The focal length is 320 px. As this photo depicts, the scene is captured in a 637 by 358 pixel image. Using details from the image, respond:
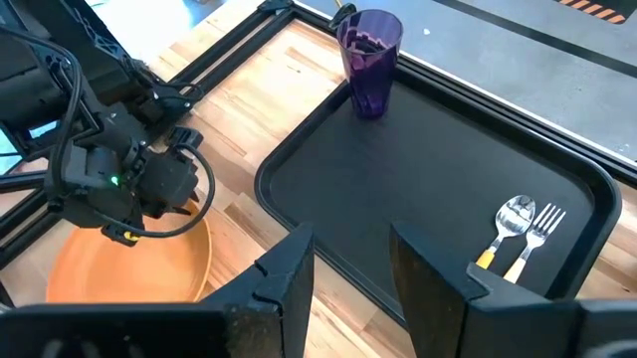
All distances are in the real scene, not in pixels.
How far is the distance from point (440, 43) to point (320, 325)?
5.693 feet

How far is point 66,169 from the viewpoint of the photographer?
0.975 ft

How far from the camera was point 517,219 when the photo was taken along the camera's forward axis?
45.7cm

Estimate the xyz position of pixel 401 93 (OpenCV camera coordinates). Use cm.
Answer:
(14.2, -15.7, 58.4)

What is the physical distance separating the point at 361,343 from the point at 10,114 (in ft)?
1.496

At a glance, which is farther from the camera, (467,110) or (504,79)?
(504,79)

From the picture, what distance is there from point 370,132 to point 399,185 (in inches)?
4.33

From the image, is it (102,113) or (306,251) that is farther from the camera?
(102,113)

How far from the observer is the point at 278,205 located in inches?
20.41

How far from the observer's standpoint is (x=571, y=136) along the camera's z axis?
49.6cm

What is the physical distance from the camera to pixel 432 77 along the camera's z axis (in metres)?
0.566

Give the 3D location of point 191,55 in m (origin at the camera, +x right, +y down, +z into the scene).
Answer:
(-0.287, -0.273, 0.698)

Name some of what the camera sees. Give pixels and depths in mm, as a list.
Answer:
- spoon (507,228): 453 mm
- fork (533,239): 442 mm
- cup (370,61): 444 mm

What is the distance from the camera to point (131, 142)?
38.4cm

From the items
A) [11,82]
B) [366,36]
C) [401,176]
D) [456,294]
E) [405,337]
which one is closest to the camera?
[456,294]

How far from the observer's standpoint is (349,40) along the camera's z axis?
467 millimetres

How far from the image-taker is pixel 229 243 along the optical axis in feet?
1.657

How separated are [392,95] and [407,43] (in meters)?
1.379
